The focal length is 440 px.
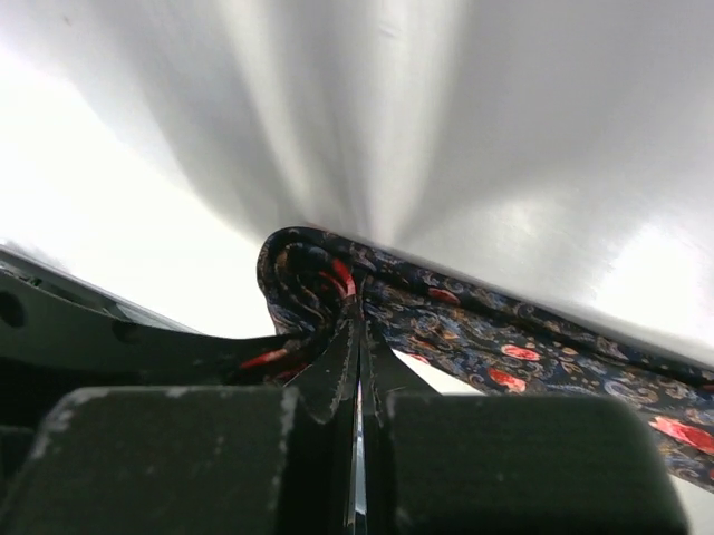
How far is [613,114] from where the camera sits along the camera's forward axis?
0.086m

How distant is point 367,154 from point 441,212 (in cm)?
2.9

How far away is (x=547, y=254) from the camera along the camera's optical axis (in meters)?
0.127

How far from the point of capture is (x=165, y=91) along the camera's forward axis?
0.146 metres

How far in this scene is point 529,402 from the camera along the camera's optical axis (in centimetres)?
3.8

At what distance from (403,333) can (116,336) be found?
0.369 feet

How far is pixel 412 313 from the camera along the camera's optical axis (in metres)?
0.178

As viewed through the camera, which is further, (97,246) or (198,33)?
(97,246)

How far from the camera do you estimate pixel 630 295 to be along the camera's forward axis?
12.5 centimetres

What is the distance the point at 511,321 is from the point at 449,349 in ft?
0.110

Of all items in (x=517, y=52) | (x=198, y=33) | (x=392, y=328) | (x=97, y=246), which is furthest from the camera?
(x=97, y=246)

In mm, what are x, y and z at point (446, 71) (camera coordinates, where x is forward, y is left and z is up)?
(94, -20, 46)

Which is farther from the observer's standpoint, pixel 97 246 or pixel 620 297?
pixel 97 246

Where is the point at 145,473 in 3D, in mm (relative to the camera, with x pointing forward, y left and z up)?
(36, 18, -17)

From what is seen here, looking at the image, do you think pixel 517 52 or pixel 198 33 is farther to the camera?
pixel 198 33

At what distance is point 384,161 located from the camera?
12.7 cm

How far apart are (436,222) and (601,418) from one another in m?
0.105

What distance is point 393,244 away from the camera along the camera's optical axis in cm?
15.8

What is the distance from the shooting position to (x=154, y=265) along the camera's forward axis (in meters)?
0.290

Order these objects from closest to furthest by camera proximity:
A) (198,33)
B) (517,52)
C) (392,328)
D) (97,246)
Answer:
(517,52), (198,33), (392,328), (97,246)

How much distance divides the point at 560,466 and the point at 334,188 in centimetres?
12.4

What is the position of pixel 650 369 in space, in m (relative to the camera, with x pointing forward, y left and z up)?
(0.146, -0.103, -0.032)
